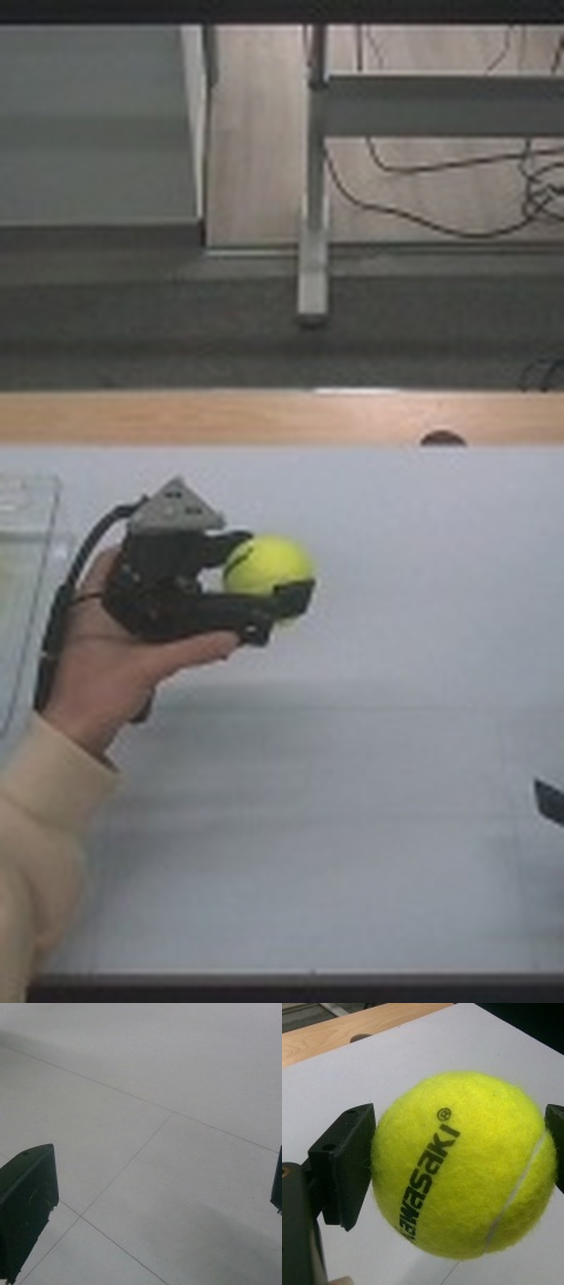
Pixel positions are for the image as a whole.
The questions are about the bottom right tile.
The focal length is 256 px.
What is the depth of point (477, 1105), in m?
0.07
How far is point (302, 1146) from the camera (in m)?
0.25
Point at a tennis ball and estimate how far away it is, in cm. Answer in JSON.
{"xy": [462, 1163], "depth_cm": 6.1}
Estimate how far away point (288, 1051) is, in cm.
36.5
